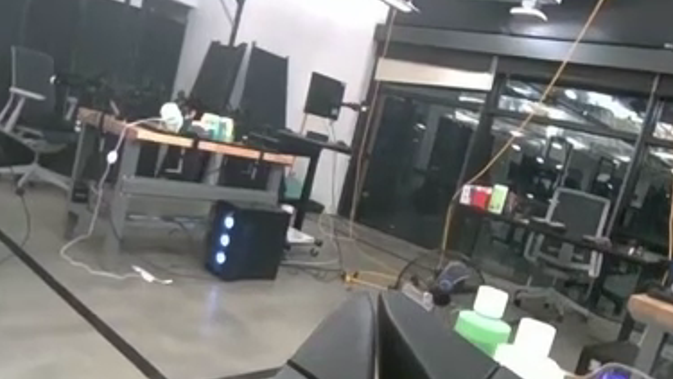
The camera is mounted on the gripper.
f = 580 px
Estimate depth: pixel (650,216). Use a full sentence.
The estimated depth of pixel (650,216) from the camera is 166.3 inches.
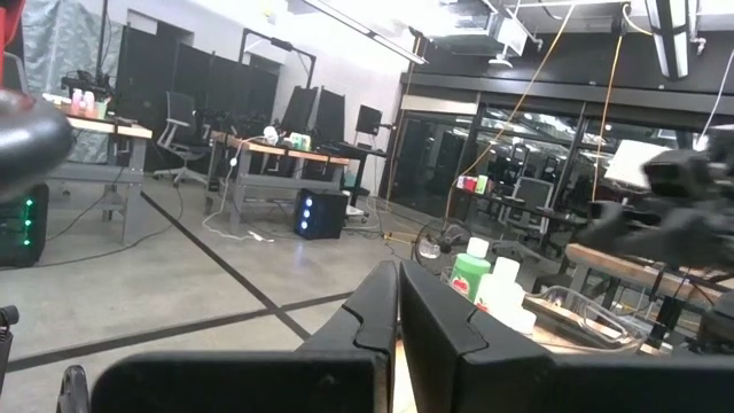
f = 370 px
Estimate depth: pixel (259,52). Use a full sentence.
The estimated depth of pixel (259,52) from the camera is 176.8 inches.
